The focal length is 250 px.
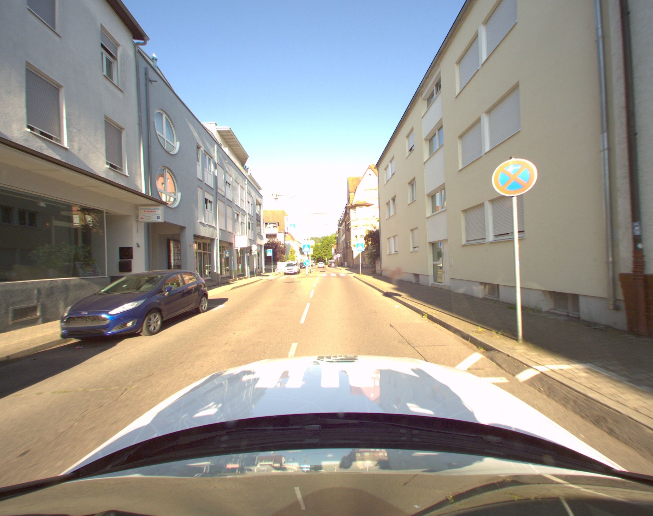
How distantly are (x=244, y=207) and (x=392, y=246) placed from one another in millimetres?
16305

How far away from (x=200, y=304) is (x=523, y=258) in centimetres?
955

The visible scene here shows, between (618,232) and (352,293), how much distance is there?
886 cm

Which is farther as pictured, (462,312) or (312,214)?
(312,214)

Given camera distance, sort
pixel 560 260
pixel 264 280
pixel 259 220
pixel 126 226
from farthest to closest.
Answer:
pixel 259 220 → pixel 264 280 → pixel 126 226 → pixel 560 260

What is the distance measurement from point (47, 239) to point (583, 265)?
15163 millimetres

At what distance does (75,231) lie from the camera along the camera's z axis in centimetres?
990

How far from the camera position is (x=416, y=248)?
1430 centimetres

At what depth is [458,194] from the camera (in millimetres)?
9361

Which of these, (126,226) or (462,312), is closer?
(462,312)

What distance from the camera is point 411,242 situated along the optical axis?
14821mm

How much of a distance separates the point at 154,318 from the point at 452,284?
10041 millimetres

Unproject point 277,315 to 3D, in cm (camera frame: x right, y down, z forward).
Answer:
(-132, 157, 692)

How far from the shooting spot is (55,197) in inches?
294

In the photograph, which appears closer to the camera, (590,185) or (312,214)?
(590,185)

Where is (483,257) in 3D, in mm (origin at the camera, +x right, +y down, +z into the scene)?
(5114, -7, 8053)

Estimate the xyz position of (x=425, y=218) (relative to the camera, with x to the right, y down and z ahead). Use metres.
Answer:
(4.99, -1.93, 12.46)

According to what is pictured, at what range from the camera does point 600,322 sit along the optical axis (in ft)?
15.2

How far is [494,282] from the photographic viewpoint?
7.56 m

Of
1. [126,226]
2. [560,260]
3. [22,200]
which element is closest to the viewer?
[560,260]

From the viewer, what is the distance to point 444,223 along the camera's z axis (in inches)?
419

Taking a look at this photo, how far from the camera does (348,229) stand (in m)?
47.3

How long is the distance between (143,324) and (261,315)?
2.63m
